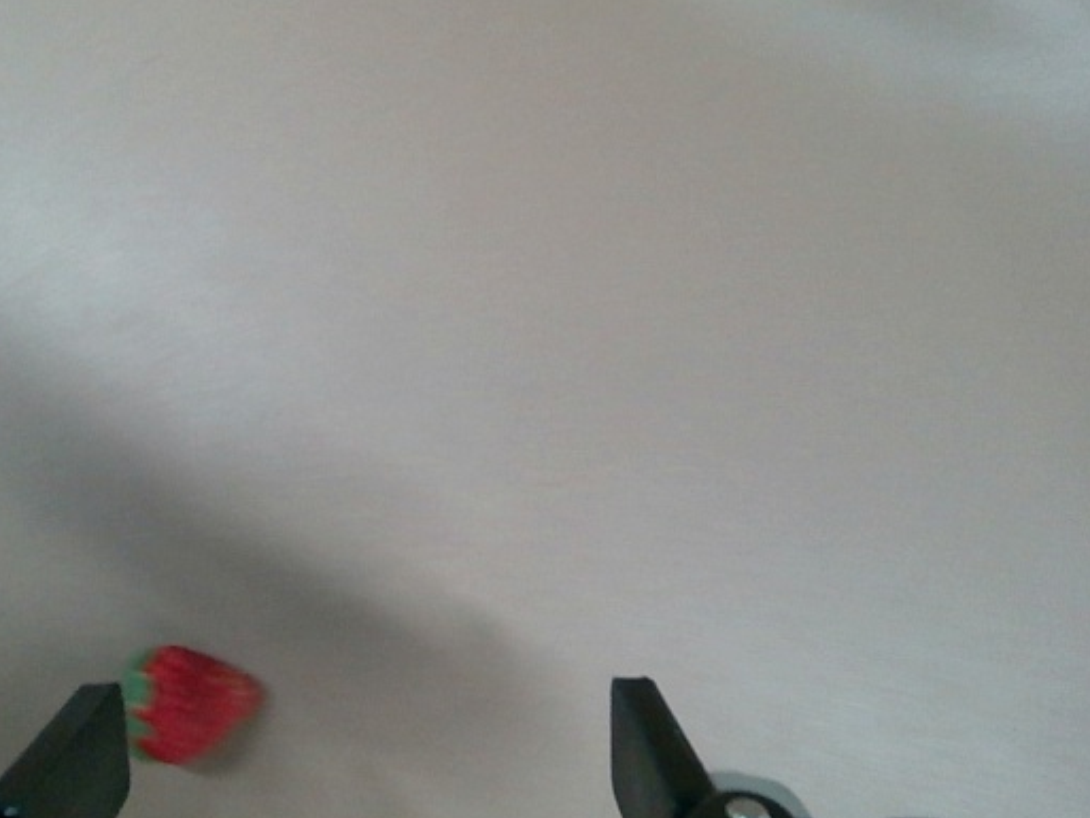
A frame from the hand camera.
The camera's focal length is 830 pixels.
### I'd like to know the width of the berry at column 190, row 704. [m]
Approximately 0.036 metres.

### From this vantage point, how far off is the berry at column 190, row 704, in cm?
23.4 centimetres.

